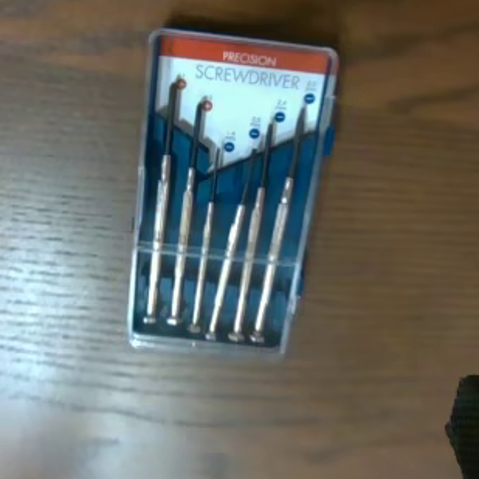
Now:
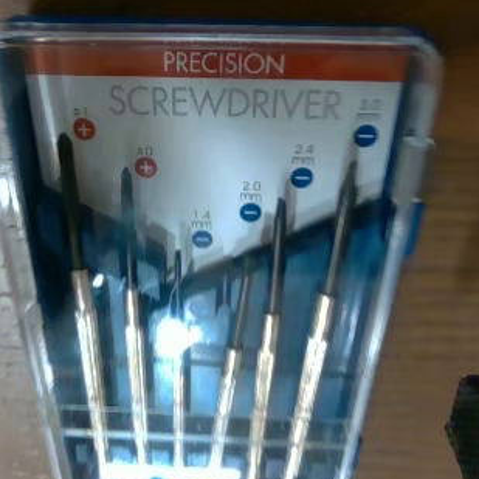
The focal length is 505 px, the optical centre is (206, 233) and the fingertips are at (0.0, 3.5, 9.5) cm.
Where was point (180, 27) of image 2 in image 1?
[233, 38]
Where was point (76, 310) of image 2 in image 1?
[160, 179]
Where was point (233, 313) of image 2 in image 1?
[242, 185]
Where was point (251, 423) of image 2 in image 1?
[247, 248]
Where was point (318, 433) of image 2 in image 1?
[282, 263]
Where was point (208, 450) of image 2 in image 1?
[221, 262]
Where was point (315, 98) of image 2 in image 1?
[288, 78]
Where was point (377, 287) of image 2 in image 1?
[310, 179]
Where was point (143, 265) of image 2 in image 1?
[200, 155]
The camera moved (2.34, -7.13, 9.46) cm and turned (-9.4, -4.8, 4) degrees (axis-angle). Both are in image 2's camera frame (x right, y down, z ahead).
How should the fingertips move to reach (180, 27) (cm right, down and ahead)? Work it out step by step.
Same point in image 1: (233, 38)
Lens distortion: small
Without the rotation = (233, 38) rotated by (9.4, 4.8, -4) degrees = (262, -70)
Disparity in y = -70 − 27 = -97 px
Pixels from centre = -70 − 233 = -303 px
Depth = (focal length × move down − pixels from centre × move ahead) ÷ disparity = (505 × (-7.13) − (-303) × 9.46) ÷ (-97) = (-3600.65 − (-2866.38)) ÷ (-97) = -734.27 ÷ (-97) = 7.6 cm
Right of the camera = (x − centre x) × depth ÷ focal length = (180 − 206) × 7.6 ÷ 505 = -0.4 cm
Down from the camera = (y − centre y) × depth ÷ focal length = (27 − 233) × 7.6 ÷ 505 = -3.1 cm
Offset = (right, down, depth) − fingertips = (-0.4, -3.1, 7.6) − (0.0, 3.5, 9.5) = (-0.4, -6.6, -1.9) cm
Is that point where the fingertips would close? no
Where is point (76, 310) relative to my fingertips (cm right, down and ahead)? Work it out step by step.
Same point in image 1: (160, 179)
Lens distortion: small
Without the rotation = (160, 179) rotated by (9.4, 4.8, -4) degrees = (195, 95)
Disparity in y = 95 − 310 = -215 px
Pixels from centre = 95 − 233 = -138 px
Depth = (focal length × move down − pixels from centre × move ahead) ÷ disparity = (505 × (-7.13) − (-138) × 9.46) ÷ (-215) = (-3600.65 − (-1305.48)) ÷ (-215) = -2295.17 ÷ (-215) = 10.7 cm
Right of the camera = (x − centre x) × depth ÷ focal length = (76 − 206) × 10.7 ÷ 505 = -2.8 cm
Down from the camera = (y − centre y) × depth ÷ focal length = (310 − 233) × 10.7 ÷ 505 = 1.6 cm
Offset = (right, down, depth) − fingertips = (-2.8, 1.6, 10.7) − (0.0, 3.5, 9.5) = (-2.8, -1.9, 1.2) cm
Is that point where the fingertips would close? no
